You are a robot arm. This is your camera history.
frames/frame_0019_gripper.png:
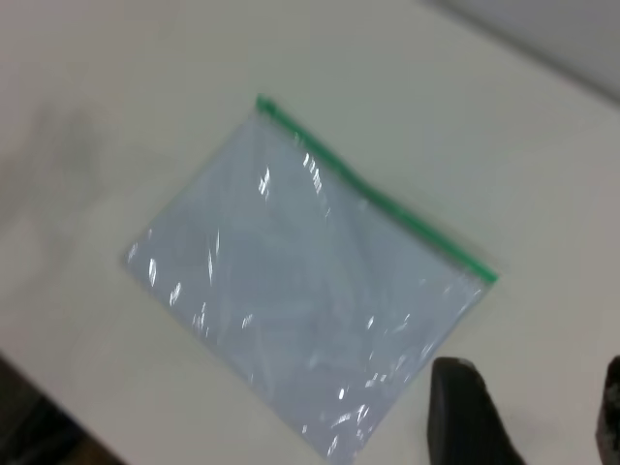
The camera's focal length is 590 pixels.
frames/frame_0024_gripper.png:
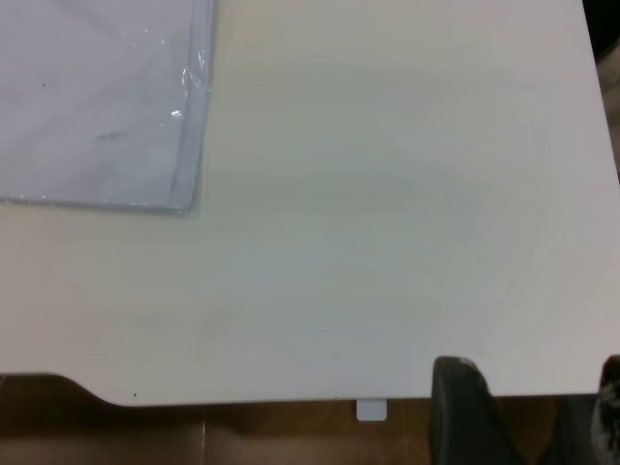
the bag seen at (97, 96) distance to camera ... 0.50 meters
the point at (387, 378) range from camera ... 0.44 meters
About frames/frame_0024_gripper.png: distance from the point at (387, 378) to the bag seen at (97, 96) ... 0.33 meters
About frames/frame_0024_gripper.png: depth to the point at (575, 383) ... 0.44 meters
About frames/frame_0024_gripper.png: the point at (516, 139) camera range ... 0.50 meters
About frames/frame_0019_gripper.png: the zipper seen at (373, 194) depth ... 0.61 meters
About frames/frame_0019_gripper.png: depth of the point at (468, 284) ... 0.57 meters
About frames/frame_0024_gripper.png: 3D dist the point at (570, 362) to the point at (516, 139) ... 0.19 meters
